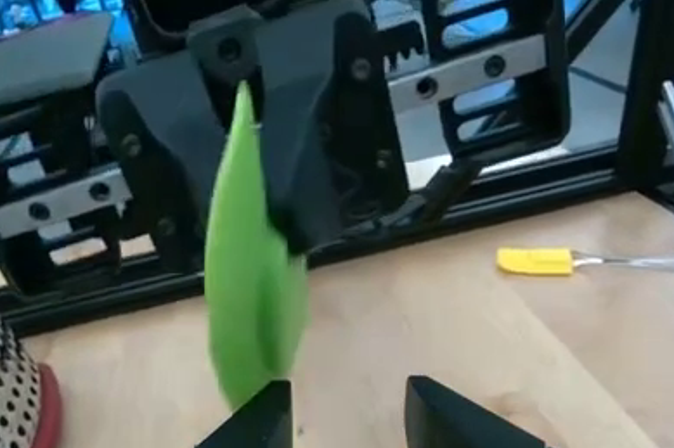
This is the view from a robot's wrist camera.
Under 6.3cm from my fingertips to the green spatula?
a: Yes
b: No
a

